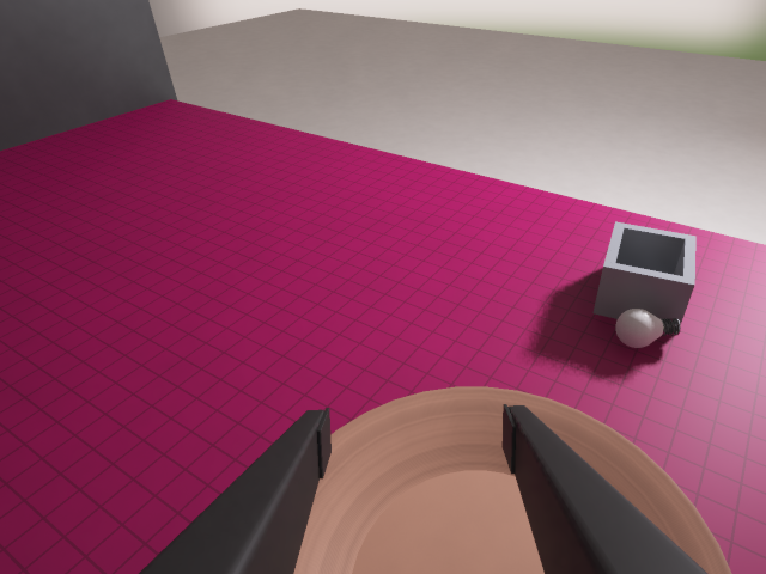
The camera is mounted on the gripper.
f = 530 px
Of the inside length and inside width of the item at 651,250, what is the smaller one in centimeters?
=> 5.1 cm.
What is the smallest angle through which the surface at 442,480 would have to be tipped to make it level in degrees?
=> 2 deg.
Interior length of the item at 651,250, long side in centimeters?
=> 6.1 cm.
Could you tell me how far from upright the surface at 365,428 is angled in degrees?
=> 65 deg.
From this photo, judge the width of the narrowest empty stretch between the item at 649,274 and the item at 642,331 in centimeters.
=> 0.7 cm.
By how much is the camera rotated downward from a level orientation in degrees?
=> 36 deg.
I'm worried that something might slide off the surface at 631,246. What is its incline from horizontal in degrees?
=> 90 deg.
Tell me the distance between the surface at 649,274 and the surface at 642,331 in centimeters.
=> 4.8 cm.
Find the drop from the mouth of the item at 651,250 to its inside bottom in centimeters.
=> 4.0 cm.
